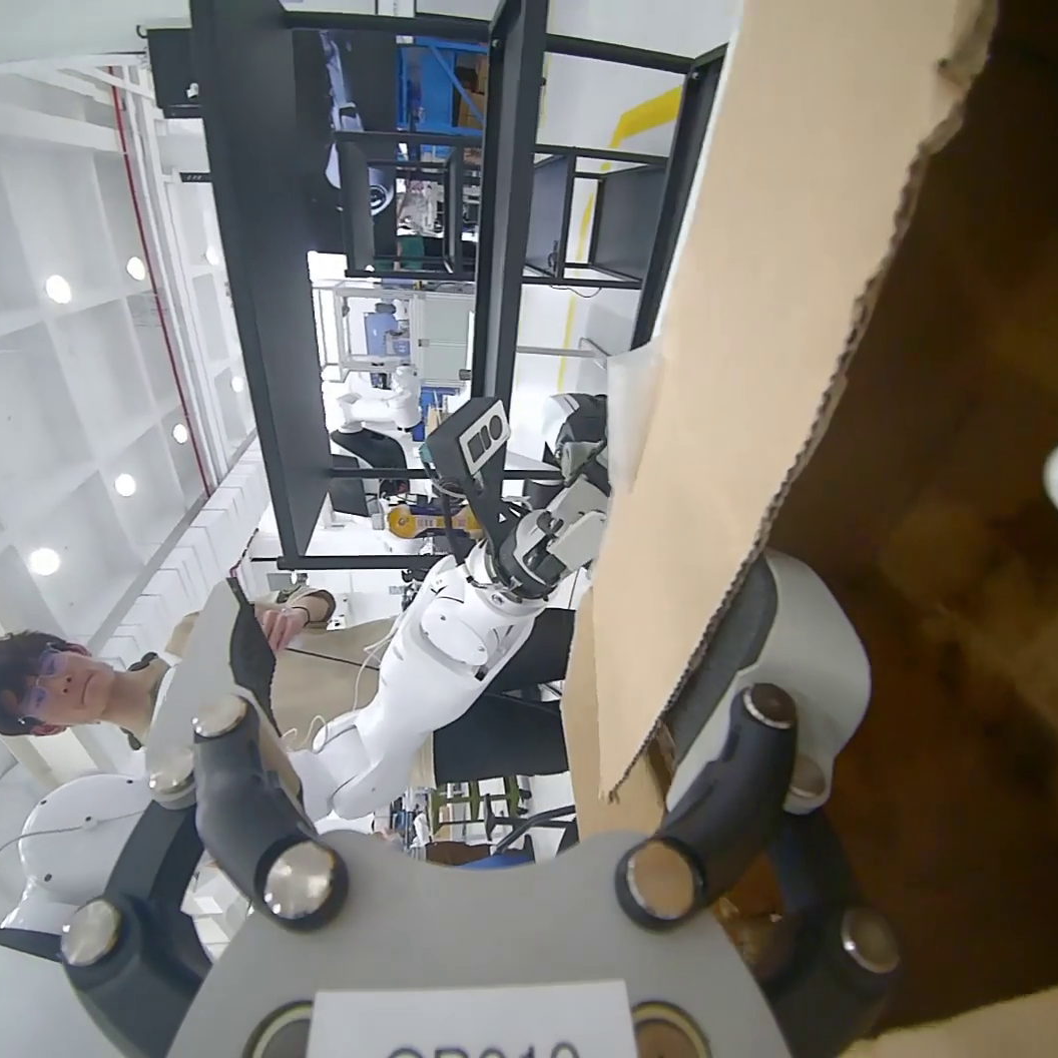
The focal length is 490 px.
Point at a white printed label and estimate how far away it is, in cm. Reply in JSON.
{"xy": [583, 1019], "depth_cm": 4.6}
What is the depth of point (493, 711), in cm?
87.4
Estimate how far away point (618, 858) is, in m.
0.06
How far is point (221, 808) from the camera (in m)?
0.07
